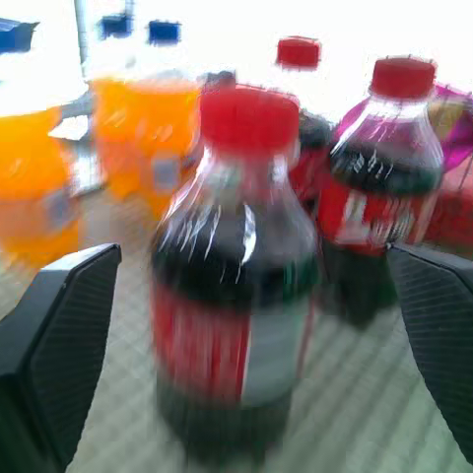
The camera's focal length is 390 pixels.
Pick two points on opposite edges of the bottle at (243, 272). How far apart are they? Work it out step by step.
Real size ≈ 6.4 cm
Edge pixels: (152, 272), (317, 272)
Apparent size = 317 - 152 = 165 px
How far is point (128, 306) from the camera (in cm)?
27.2
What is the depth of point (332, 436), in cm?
19.6
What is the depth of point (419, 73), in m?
0.188
